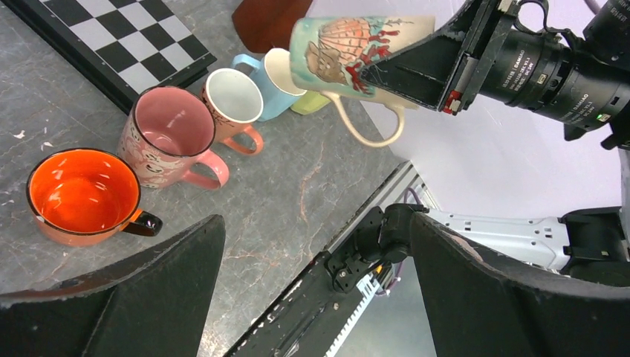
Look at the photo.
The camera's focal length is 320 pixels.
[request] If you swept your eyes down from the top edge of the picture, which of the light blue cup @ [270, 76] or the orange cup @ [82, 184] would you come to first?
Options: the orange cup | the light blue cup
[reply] the light blue cup
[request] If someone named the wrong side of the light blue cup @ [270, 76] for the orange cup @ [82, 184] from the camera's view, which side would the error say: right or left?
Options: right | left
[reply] right
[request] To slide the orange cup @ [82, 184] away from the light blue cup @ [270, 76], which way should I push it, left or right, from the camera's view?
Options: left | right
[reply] left
